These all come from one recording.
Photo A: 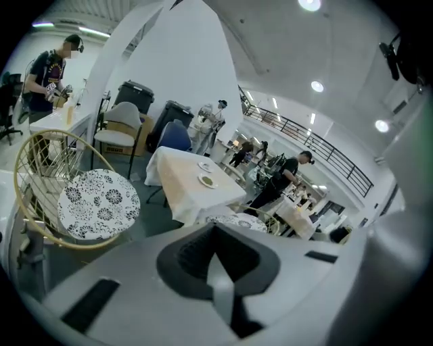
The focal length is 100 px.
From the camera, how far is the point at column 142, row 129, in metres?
~1.305m.
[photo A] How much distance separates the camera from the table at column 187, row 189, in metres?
~0.502m.
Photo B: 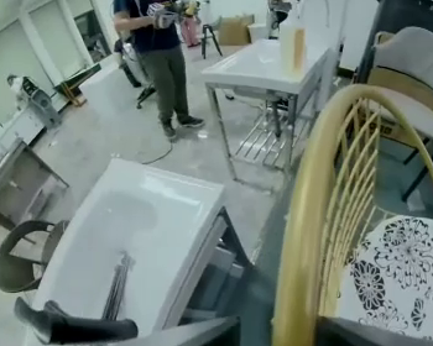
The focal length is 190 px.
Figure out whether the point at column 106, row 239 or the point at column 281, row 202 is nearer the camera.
The point at column 106, row 239.
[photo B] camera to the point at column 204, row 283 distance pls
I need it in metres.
~0.745m.
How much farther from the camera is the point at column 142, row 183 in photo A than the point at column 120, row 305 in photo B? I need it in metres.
0.838m.
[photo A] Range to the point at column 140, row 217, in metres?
~0.803m.
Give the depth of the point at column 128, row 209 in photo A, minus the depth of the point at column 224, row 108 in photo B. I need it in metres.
-1.634m.
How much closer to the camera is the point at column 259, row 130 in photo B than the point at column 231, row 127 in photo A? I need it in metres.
2.171m.
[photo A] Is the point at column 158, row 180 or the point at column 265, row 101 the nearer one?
The point at column 158, row 180.
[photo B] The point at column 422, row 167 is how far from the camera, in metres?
~0.806m.
